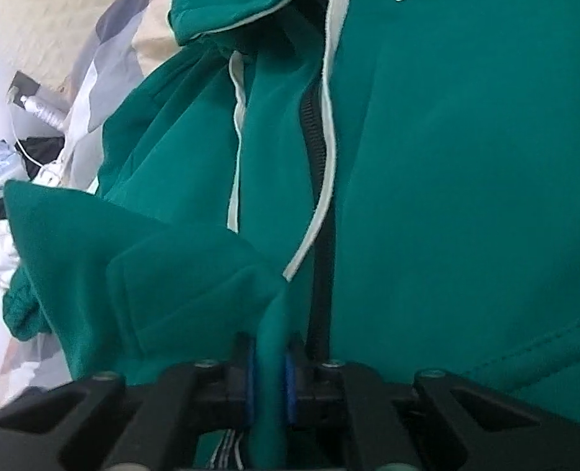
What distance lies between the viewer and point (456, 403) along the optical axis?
79mm

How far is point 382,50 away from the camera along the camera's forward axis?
8.73 inches

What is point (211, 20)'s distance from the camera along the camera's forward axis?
32.1cm

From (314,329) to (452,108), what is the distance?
102 millimetres

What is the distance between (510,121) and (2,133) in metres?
1.610

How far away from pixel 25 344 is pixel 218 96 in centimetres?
53.7

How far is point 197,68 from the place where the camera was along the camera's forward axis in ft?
1.410

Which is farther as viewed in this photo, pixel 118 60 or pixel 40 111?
pixel 40 111

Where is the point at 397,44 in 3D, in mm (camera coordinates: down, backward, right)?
(-96, -214, 55)

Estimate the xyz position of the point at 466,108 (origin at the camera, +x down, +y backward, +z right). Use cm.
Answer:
(-4.8, -16.3, 6.8)

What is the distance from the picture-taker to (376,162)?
7.52 inches

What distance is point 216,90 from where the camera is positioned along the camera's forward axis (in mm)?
378

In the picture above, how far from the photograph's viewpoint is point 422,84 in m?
0.189

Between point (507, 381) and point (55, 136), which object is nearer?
point (507, 381)

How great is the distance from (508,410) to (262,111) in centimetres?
25.3

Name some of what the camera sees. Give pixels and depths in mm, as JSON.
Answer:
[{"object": "green hoodie", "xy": [536, 160], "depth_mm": 131}, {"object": "sleeve cuff", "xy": [23, 315], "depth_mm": 521}]

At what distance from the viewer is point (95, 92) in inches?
29.69

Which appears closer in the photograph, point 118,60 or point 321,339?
point 321,339
